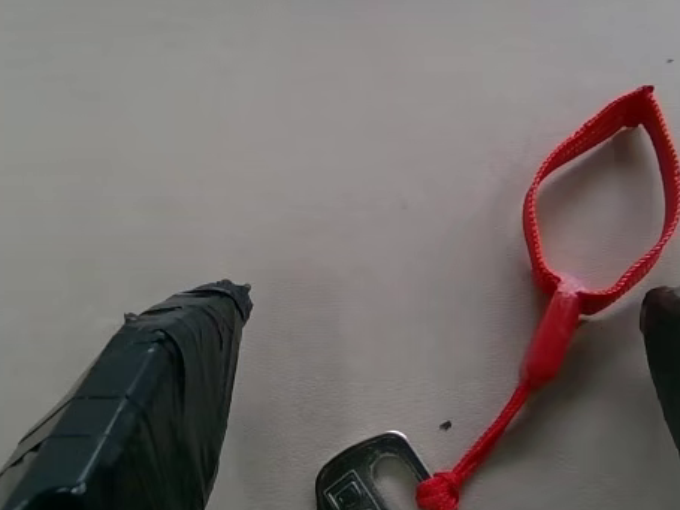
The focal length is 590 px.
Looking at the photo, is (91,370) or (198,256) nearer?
(91,370)

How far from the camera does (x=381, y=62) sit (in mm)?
151

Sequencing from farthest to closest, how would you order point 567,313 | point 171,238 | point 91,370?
point 171,238 → point 567,313 → point 91,370

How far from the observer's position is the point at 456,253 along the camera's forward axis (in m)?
0.12

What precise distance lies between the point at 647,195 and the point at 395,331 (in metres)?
0.06

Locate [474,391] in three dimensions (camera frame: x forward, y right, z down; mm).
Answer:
(107, 25, 25)

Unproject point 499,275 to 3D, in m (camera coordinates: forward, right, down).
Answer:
(0.117, 0.032, 0.004)

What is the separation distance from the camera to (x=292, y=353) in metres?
0.12

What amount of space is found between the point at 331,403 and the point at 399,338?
0.71 inches

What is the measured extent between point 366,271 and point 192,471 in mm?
58

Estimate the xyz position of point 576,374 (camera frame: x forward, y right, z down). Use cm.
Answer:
(10.4, 4.3, 2.2)

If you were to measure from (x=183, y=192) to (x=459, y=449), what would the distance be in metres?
0.09

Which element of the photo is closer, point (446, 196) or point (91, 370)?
point (91, 370)

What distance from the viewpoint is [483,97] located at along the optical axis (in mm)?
139

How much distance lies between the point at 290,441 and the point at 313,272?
3.5cm

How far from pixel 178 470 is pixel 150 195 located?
8.5cm

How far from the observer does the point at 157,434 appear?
6.7 centimetres

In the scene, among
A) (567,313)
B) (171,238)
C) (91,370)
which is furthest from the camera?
(171,238)

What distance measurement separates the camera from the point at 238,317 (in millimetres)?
96

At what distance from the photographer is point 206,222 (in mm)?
137

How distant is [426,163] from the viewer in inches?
5.25

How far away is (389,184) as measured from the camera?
0.13 m

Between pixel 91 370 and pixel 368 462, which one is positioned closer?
pixel 91 370
